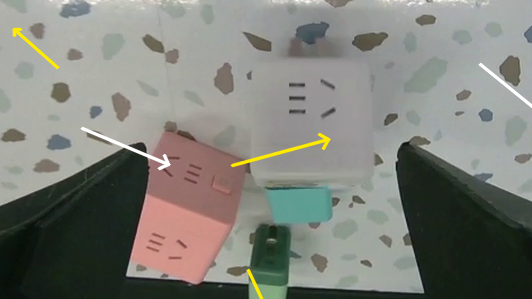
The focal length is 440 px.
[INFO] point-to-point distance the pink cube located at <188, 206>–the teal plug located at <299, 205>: 7 cm.
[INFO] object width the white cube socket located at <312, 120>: 6 cm.
